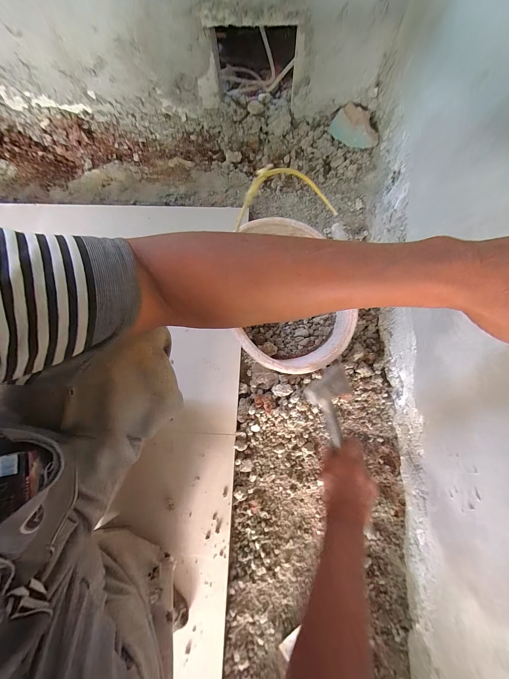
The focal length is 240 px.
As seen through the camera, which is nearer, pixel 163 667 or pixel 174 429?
pixel 163 667

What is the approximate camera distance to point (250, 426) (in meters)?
0.545

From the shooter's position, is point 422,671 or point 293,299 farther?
point 422,671

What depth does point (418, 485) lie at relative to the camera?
0.433 metres

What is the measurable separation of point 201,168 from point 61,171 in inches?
17.77

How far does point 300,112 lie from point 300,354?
28.66 inches

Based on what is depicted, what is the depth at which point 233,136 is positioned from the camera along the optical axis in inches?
29.46

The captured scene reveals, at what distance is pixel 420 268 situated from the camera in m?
0.167

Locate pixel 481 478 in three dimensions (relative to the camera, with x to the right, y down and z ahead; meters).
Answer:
(0.291, 0.178, 0.314)

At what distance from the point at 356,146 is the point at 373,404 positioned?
0.718m

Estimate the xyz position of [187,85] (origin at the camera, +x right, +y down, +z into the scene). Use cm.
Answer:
(-18.6, -70.2, 67.5)

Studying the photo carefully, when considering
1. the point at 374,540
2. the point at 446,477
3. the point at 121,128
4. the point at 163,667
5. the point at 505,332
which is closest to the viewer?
the point at 505,332

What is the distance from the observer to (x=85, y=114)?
0.736m

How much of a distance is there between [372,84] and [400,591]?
1.179 m

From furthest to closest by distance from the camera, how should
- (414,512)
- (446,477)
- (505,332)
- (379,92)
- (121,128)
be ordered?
(121,128), (379,92), (414,512), (446,477), (505,332)

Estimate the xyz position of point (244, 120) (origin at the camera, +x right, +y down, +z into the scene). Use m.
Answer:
(-0.029, -0.675, 0.752)

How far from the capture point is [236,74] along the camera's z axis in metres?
0.853

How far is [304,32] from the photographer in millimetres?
594

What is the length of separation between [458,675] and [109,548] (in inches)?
21.49

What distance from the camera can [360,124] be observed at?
68.9cm

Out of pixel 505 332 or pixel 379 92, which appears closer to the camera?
pixel 505 332

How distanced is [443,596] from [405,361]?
14.28 inches

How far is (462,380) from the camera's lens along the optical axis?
34.8 centimetres
